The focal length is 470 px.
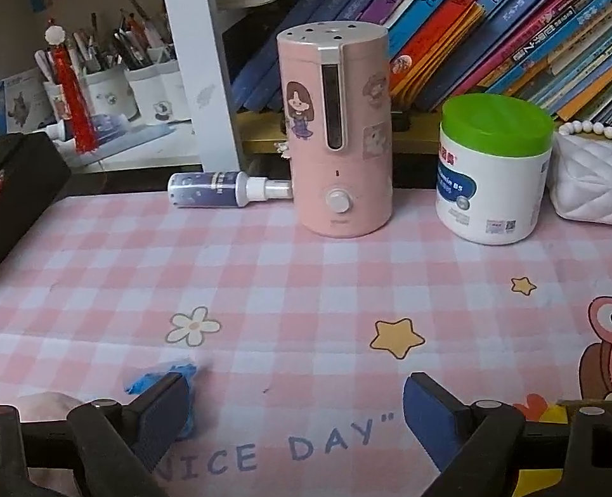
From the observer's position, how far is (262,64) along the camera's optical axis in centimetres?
48.4

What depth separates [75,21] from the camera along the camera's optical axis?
660 mm

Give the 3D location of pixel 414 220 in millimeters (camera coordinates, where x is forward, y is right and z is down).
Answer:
(409, 95, -25)

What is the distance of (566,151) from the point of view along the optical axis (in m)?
0.372

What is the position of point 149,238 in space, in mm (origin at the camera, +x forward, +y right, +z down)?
(424, -144, -10)

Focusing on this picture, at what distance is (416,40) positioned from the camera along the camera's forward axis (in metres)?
0.443

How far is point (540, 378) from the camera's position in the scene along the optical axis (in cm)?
26.8

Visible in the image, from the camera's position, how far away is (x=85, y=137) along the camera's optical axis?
1.492ft

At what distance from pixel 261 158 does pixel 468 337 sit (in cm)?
29.2

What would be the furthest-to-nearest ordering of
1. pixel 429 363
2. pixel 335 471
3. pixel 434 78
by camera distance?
pixel 434 78, pixel 429 363, pixel 335 471

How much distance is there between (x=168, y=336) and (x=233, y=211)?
0.510 ft

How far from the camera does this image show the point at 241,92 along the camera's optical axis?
19.87 inches

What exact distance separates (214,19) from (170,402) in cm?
35.8

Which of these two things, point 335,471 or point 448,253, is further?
point 448,253

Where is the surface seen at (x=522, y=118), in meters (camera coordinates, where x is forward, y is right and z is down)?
(0.338, 0.171, -0.104)

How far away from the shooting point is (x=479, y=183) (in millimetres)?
340

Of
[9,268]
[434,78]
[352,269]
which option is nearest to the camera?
[352,269]

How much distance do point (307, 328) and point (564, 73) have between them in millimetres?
392

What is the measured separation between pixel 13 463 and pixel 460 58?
49.8 cm

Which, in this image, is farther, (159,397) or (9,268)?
(9,268)

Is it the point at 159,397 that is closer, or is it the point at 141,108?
the point at 159,397

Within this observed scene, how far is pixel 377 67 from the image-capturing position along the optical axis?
0.321 meters
